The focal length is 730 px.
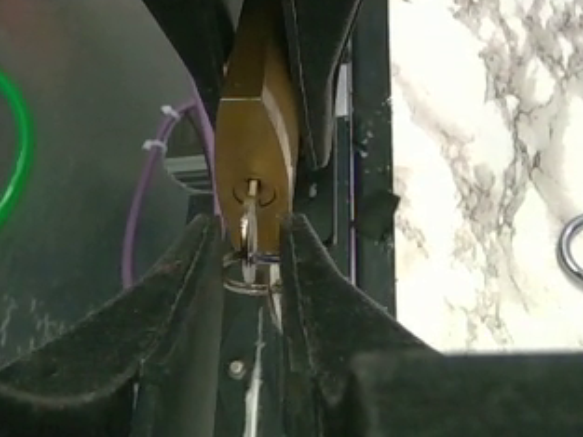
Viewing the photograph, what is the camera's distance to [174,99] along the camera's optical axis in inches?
24.11

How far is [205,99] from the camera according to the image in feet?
0.59

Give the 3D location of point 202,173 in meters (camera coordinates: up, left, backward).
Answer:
(0.035, 0.070, -0.570)

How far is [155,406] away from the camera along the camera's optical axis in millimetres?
71

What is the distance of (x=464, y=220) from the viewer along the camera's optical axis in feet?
1.67

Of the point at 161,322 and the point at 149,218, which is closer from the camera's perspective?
the point at 161,322

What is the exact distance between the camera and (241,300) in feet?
1.70

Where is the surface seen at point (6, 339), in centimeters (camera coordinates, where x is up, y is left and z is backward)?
(-8.8, 21.0, -54.7)

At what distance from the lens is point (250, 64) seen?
0.500ft

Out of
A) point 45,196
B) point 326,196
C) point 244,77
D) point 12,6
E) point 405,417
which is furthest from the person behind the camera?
point 12,6

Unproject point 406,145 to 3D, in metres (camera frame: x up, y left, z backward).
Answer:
(0.055, -0.086, -0.545)

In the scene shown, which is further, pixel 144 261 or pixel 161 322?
pixel 144 261

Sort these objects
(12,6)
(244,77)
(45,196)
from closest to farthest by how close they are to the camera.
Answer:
(244,77) → (45,196) → (12,6)

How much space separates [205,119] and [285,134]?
43.3 cm

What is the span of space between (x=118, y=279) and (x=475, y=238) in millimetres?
259

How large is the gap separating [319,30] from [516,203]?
15.12 inches

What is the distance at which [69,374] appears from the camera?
0.07m

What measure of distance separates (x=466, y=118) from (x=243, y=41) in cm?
41.4

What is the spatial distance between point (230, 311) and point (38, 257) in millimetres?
168

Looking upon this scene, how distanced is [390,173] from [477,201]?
6.7 cm

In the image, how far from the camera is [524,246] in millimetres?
492

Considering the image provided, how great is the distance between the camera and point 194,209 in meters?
0.56

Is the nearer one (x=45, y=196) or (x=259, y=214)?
(x=259, y=214)
